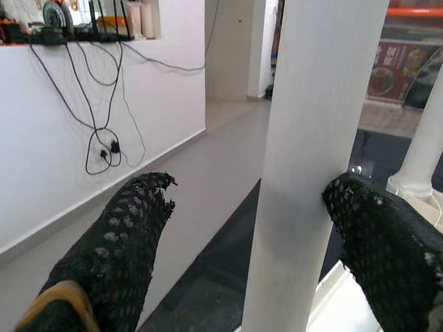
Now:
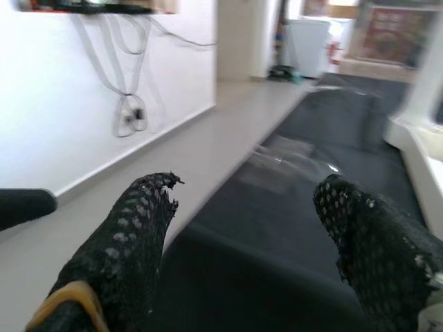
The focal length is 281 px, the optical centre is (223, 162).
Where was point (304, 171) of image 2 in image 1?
out of view
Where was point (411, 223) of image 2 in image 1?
on the gripper
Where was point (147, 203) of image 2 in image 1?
on the gripper
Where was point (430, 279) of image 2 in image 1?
on the gripper
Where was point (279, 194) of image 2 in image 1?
out of view
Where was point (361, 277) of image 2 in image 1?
on the gripper
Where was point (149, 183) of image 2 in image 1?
on the gripper
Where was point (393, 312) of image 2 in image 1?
on the gripper
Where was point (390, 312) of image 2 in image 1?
on the gripper
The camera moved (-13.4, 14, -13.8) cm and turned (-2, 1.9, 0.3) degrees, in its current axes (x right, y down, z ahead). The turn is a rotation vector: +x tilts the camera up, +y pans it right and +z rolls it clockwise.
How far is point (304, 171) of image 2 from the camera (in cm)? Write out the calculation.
Match in image 1: out of view, so can't triangulate
Depth by eye ≈ 34.0 cm
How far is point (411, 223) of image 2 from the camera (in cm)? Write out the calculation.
Match in image 1: it moves with the camera, so can't triangulate
Depth by eye ≈ 6.7 cm
